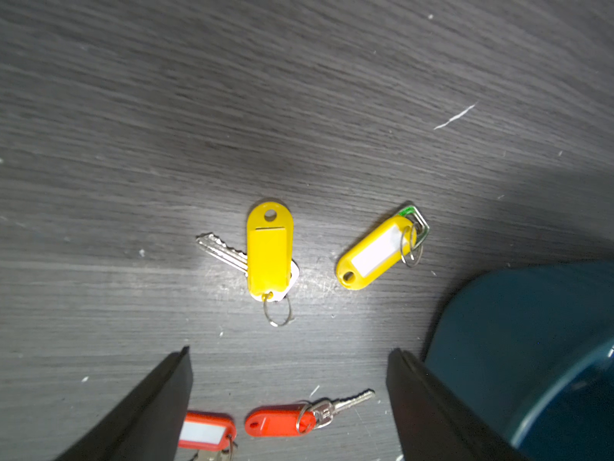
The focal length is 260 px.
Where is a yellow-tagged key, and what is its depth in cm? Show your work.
Position in the image: (376, 253)
Edge pixels: (342, 284), (426, 224)
Size in pixels = √((426 − 342)² + (284 − 224)²) = 103 px
Physical size ≈ 5.6 cm
Depth = focal length × physical size ÷ size in pixels = 260 × 5.6 ÷ 103 = 14.1 cm
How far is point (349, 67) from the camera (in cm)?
10.7
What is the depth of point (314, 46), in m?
0.102
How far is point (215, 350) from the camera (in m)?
0.141
